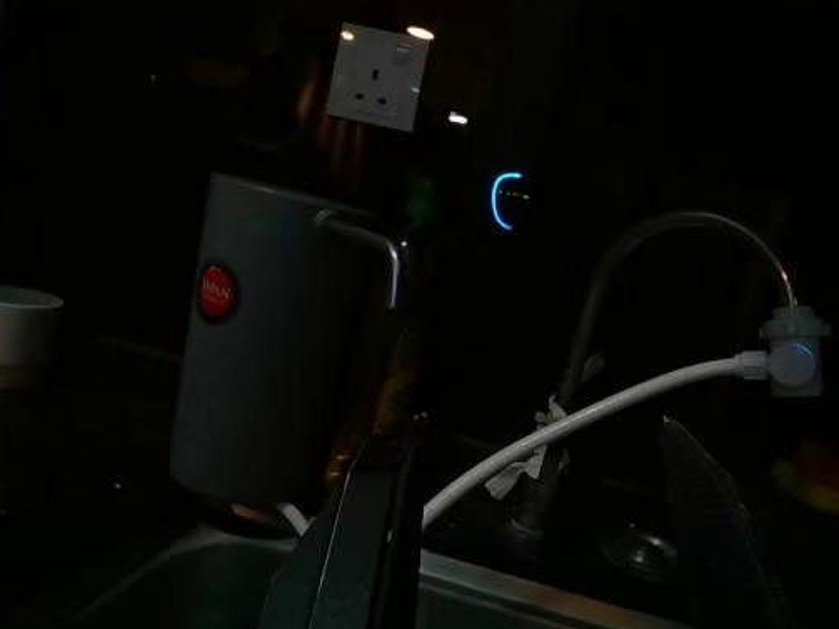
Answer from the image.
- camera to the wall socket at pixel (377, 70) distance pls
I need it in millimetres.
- around 598 millimetres
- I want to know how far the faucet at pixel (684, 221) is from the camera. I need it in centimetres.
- around 49.6 centimetres
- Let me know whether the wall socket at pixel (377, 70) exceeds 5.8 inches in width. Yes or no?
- no
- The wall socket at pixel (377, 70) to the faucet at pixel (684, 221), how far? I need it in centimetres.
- around 30.1 centimetres
